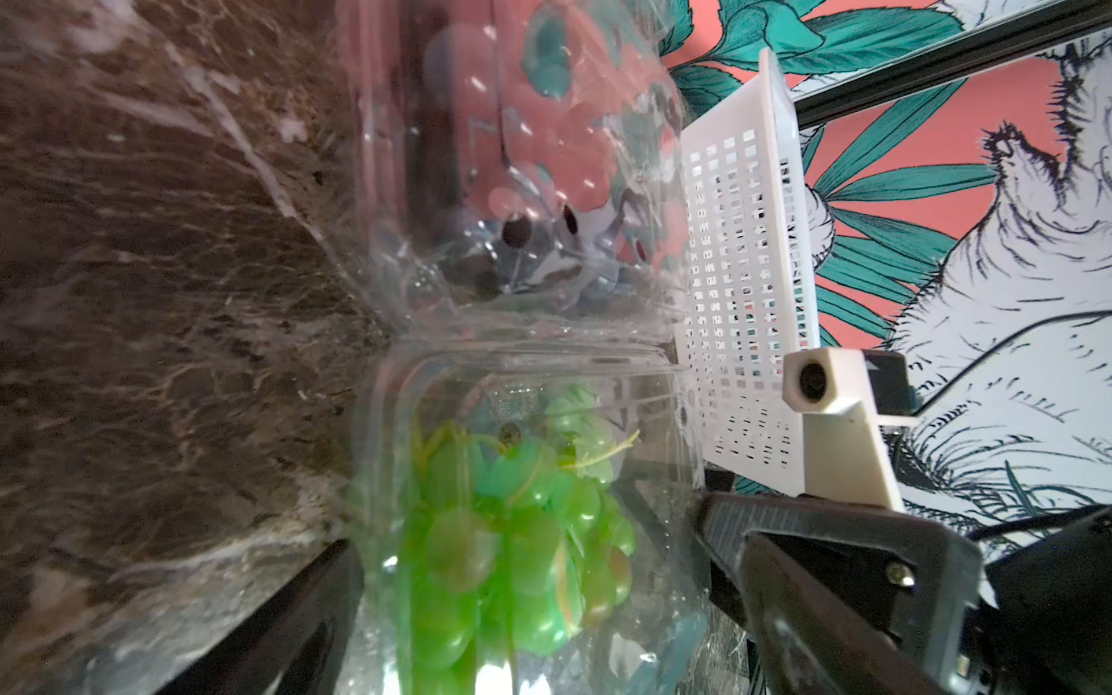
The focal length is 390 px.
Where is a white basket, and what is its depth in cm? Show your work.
Location: (750, 319)
Endpoints: (747, 82), (747, 476)
Apparent size = 476 - 82 = 394 px
Physical size ≈ 29.5 cm
Depth = focal length × physical size / apparent size = 390 × 29.5 / 394 = 29.2 cm
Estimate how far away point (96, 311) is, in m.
0.089
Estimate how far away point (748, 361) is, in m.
0.316
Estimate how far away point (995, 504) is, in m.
0.440
